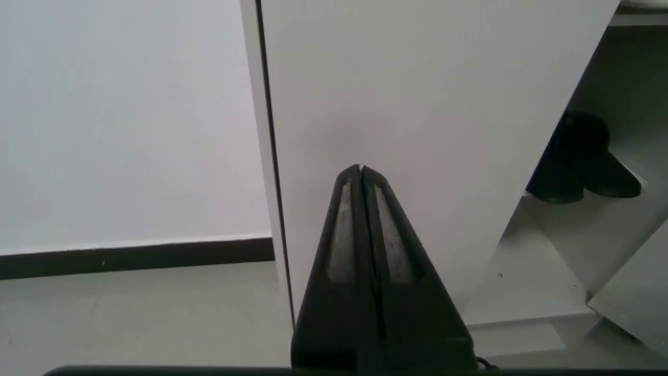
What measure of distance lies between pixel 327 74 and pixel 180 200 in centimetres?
48.2

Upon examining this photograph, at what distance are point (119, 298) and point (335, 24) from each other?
0.69 m

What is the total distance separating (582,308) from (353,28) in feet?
1.84

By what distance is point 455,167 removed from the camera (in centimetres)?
28.5

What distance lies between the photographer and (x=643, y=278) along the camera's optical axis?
1.451 feet

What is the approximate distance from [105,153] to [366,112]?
48.1 centimetres

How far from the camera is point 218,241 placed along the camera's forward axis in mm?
674

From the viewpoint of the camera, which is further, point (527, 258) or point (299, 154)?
point (527, 258)

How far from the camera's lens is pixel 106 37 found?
1.412 feet

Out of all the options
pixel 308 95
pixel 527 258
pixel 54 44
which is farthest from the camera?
pixel 527 258

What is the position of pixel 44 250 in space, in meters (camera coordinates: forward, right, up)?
(0.649, -0.552, -0.111)

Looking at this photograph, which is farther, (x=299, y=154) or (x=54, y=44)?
(x=54, y=44)

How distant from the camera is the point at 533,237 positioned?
0.62m

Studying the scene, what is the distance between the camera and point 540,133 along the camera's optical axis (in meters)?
0.27

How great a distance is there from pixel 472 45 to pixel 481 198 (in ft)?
0.48

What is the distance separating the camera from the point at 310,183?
0.892 ft

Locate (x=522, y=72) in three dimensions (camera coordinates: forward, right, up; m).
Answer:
(0.236, 0.131, 0.083)

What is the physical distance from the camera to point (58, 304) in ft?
2.12

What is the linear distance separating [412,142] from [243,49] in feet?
1.00

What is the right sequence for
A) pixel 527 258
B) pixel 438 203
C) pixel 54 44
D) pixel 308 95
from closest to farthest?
pixel 308 95 < pixel 438 203 < pixel 54 44 < pixel 527 258

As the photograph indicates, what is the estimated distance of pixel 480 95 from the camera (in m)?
0.24

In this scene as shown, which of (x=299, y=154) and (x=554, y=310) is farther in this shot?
(x=554, y=310)

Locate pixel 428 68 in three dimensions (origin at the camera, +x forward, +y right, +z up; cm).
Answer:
(22.5, 6.3, 8.1)
